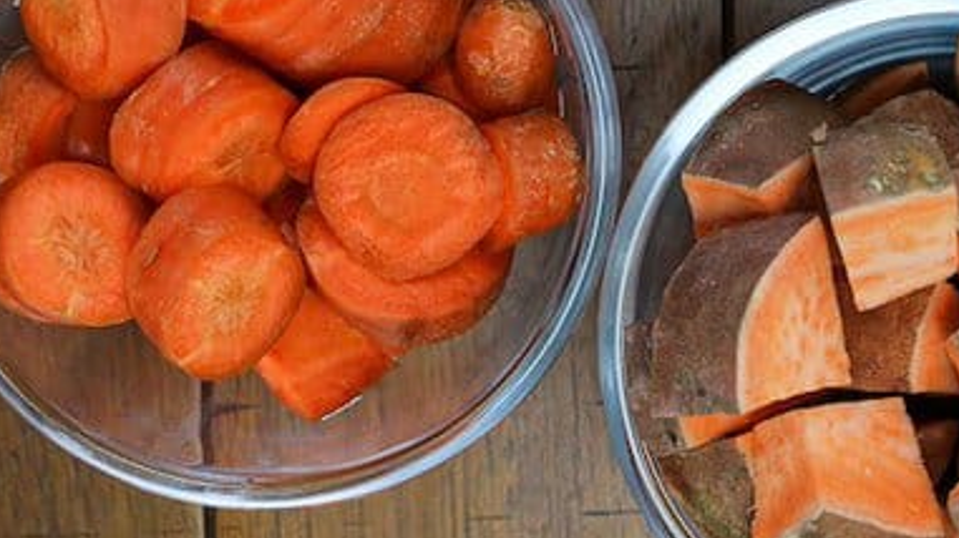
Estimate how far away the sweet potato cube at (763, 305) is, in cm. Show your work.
Endpoints: (750, 220), (750, 414)
Real span: about 3.3 cm
Apparent span = 414 - 220 = 194 px
Focal length: about 3390 px
Depth = focal length * real span / apparent span = 3390 * 3.3 / 194 = 57.7 cm
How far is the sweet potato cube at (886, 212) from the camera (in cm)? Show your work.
Endpoints: (866, 116), (918, 291)
Real span: about 3.1 cm
Apparent span = sqrt((918 - 866)^2 + (291 - 116)^2) = 183 px
Depth = focal length * real span / apparent span = 3390 * 3.1 / 183 = 57.4 cm
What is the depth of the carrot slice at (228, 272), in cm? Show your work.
Endpoints: (214, 185), (214, 381)
Real span: about 3.4 cm
Apparent span = 381 - 185 = 196 px
Depth = focal length * real span / apparent span = 3390 * 3.4 / 196 = 58.8 cm
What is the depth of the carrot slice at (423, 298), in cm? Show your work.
Endpoints: (292, 226), (507, 276)
Real span: about 3.9 cm
Apparent span = sqrt((507 - 292)^2 + (276 - 226)^2) = 221 px
Depth = focal length * real span / apparent span = 3390 * 3.9 / 221 = 59.8 cm
